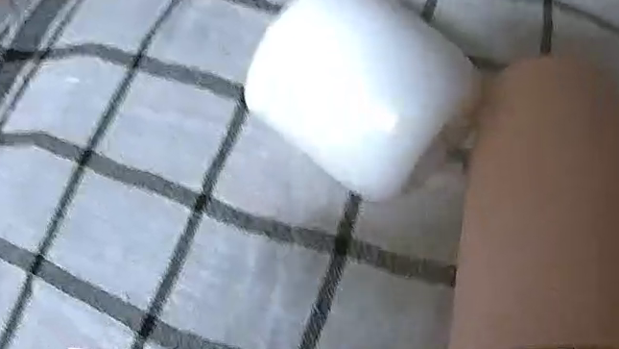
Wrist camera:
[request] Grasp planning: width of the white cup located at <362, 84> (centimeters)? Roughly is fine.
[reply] 7 centimetres
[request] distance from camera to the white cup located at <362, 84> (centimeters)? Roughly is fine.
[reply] 19 centimetres
